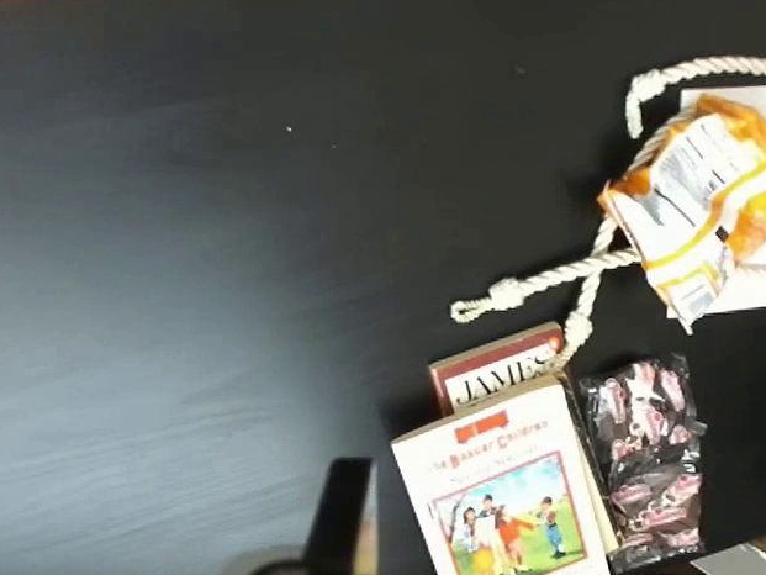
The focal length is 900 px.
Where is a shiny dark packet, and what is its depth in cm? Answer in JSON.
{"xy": [643, 416], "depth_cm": 73.8}
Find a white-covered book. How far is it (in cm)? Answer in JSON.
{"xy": [513, 518], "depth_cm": 71.2}
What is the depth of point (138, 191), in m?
0.59
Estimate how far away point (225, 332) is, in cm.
63.5
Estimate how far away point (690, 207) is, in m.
0.62
